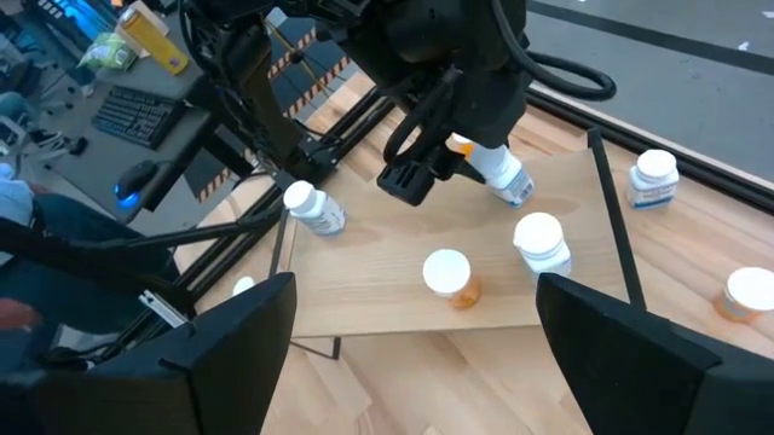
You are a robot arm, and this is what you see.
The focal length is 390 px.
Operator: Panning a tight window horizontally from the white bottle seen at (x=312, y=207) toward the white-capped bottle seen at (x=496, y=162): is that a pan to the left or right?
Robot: right
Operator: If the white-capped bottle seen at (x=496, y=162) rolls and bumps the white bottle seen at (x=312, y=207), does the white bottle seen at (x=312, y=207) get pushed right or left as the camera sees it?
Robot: left
